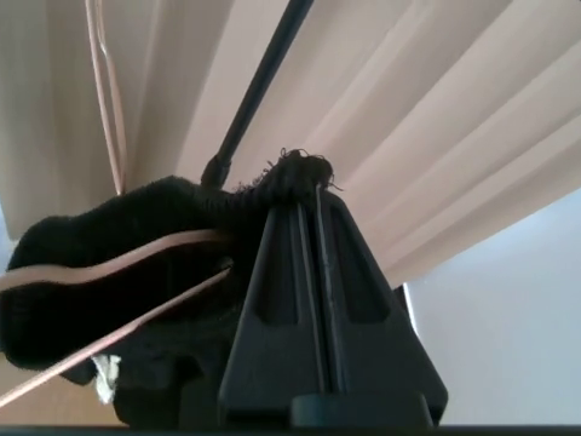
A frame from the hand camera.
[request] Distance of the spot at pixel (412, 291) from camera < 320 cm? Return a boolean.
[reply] true
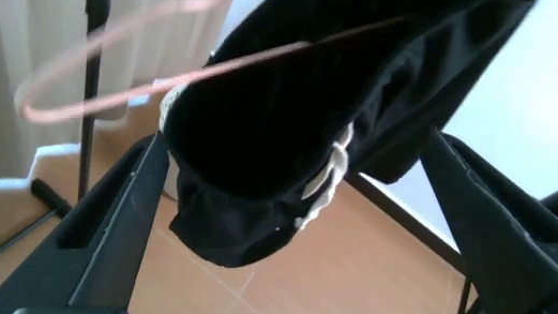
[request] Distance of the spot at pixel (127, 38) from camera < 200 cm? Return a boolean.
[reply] true
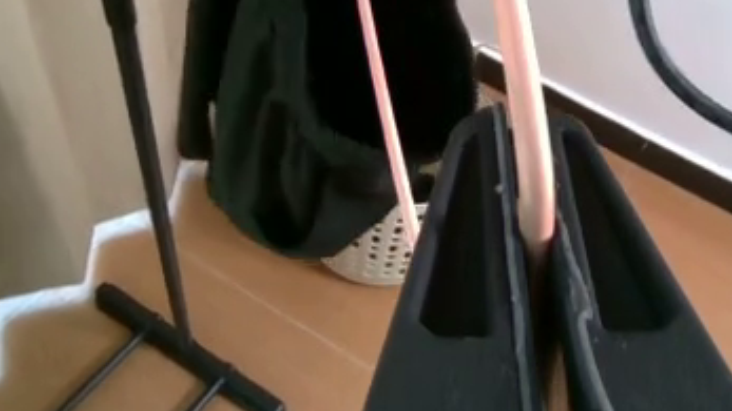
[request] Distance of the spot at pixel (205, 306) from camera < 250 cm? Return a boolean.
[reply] true
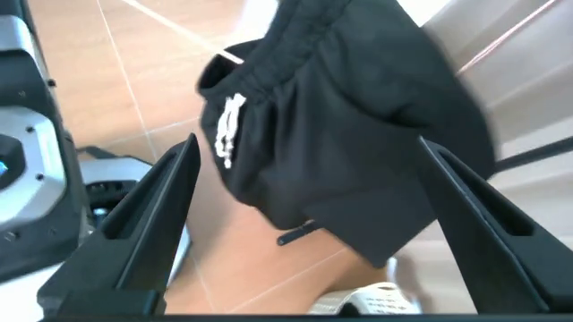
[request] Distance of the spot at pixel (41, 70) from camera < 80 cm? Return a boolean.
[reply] true
